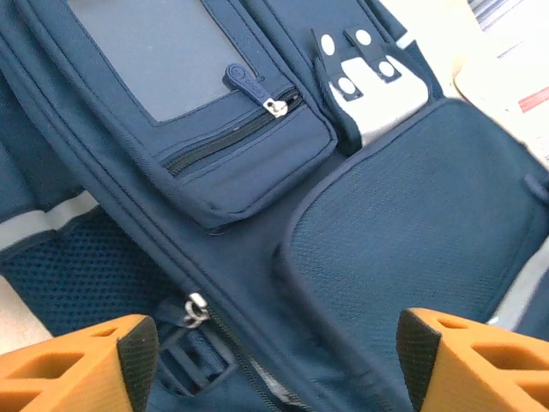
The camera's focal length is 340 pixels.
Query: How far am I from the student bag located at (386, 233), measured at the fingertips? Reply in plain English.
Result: Distance is 10.9 cm.
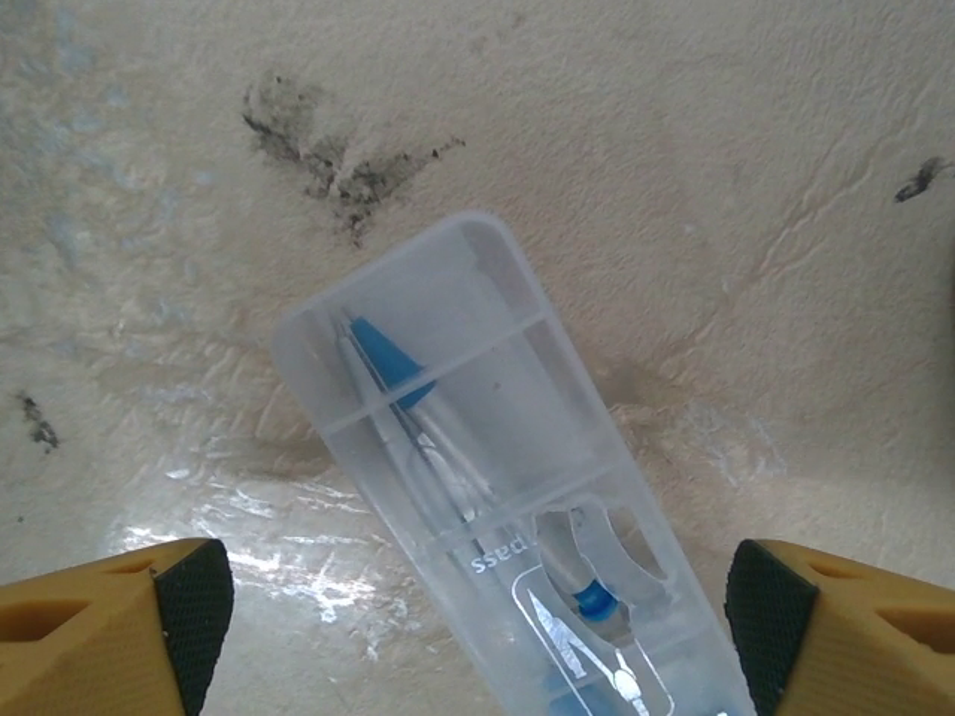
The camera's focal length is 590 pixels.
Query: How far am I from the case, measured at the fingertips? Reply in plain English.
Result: Distance is 2.0 cm.
